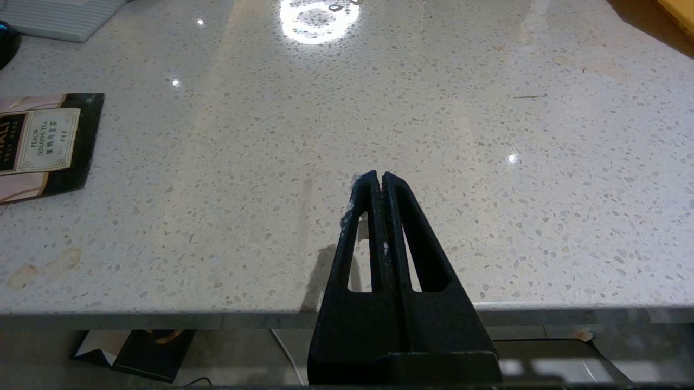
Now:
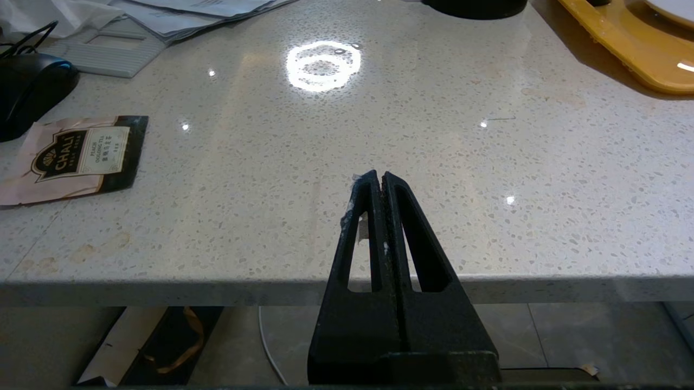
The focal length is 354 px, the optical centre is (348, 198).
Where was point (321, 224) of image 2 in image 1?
[313, 237]
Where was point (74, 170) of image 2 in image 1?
[10, 166]
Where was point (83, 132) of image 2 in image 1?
[21, 116]
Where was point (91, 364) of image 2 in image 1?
[87, 337]
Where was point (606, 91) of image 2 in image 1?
[657, 59]
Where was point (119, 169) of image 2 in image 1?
[67, 164]
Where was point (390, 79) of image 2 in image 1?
[395, 45]
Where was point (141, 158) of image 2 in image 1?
[95, 149]
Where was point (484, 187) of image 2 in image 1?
[510, 187]
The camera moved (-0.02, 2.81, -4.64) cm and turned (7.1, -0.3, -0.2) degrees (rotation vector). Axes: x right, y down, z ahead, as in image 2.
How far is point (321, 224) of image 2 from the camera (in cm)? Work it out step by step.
In image 1: (313, 237)
Lens distortion: small
Corrected for the turn = (313, 237) rotated by (-7.1, 0.3, 0.2) degrees = (314, 282)
Shift in y = 282 - 224 = 58 px
Pixels from centre = 282 - 198 = 84 px
Depth = (focal length * move down - pixels from centre * move ahead) / shift = (354 * 2.81 - 84 * (-4.64)) / 58 = (994.74 - (-389.76)) / 58 = 1384.5 / 58 = 23.9 cm
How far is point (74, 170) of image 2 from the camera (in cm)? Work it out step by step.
In image 1: (10, 166)
Lens distortion: small
Corrected for the turn = (10, 166) rotated by (-7.1, 0.3, 0.2) degrees = (15, 209)
Shift in x = 15 - 74 = -59 px
Pixels from centre = 15 - 348 = -333 px
Depth = (focal length * move right - pixels from centre * move ahead) / shift = (354 * (-0.02) - (-333) * (-4.64)) / (-59) = (-7.08 - 1545.12) / (-59) = -1552.2 / (-59) = 26.3 cm
